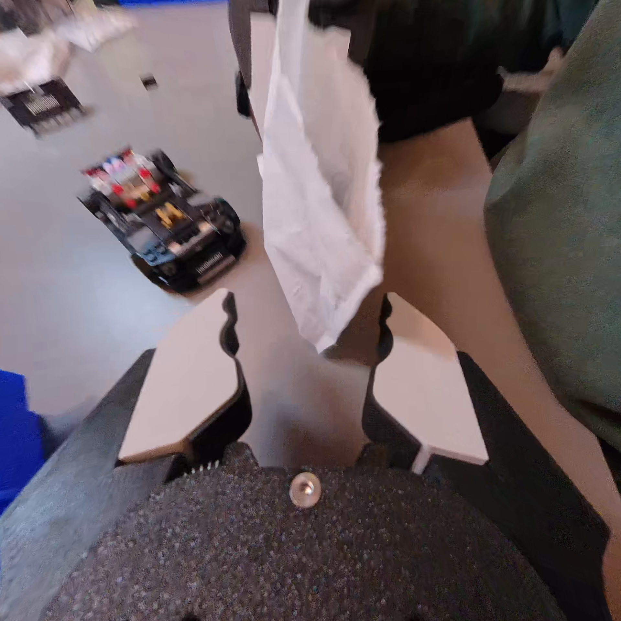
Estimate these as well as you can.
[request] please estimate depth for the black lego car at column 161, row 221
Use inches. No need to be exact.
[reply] approximately 7 in
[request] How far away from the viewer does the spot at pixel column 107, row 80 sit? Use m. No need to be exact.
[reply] approximately 0.34 m
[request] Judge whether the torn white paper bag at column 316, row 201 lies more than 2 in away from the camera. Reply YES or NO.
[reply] YES
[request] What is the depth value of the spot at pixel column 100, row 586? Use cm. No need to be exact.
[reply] approximately 4 cm
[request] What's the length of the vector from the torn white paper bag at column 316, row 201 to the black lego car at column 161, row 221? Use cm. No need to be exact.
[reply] approximately 15 cm
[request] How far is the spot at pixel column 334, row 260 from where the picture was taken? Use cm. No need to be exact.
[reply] approximately 9 cm
